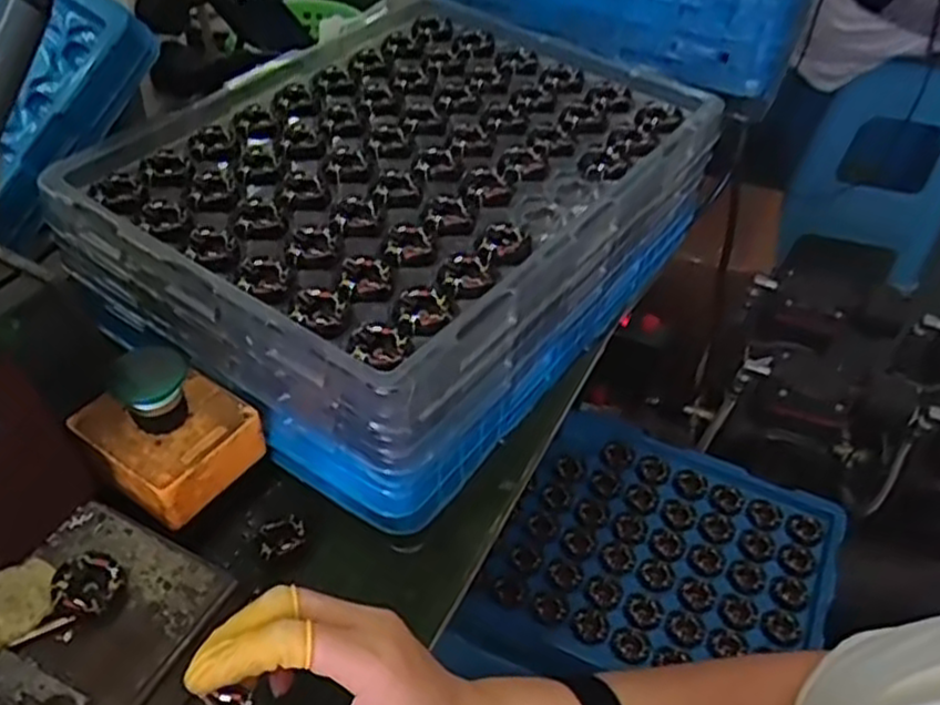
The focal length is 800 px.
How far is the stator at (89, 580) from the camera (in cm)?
36.6
